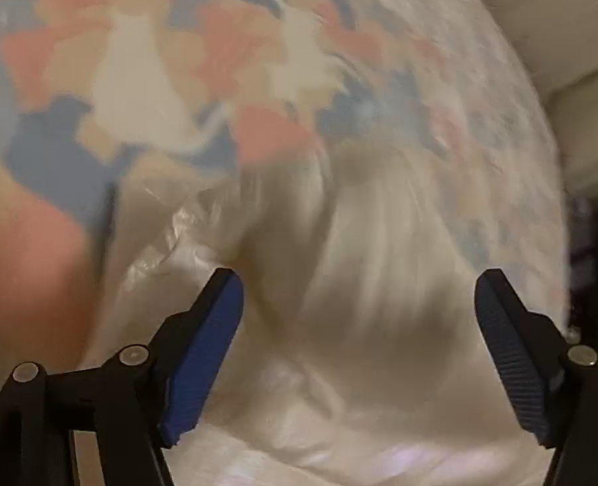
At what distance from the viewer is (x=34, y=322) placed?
0.227 meters

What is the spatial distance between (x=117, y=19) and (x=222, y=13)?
12.6 centimetres

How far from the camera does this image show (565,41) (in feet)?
3.877

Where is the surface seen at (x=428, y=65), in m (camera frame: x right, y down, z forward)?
(0.240, -0.332, 0.692)

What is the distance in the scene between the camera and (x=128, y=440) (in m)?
0.065

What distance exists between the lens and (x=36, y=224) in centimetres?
23.5

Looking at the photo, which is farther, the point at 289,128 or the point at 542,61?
the point at 542,61

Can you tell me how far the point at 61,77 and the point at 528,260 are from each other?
0.976m

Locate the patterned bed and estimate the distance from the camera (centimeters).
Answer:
[106,10], 28.8 centimeters

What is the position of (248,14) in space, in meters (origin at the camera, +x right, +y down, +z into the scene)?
(-0.064, -0.249, 0.403)

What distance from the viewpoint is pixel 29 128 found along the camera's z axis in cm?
23.8

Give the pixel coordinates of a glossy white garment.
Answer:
[371,440]

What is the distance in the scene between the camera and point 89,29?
27.7 centimetres

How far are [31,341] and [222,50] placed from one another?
0.315 metres

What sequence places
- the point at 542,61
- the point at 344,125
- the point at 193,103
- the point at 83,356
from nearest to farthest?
the point at 83,356, the point at 193,103, the point at 344,125, the point at 542,61

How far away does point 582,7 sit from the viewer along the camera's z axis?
103.5cm

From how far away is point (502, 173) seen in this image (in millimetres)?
850

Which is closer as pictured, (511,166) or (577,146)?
(511,166)

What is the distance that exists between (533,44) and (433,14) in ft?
2.685
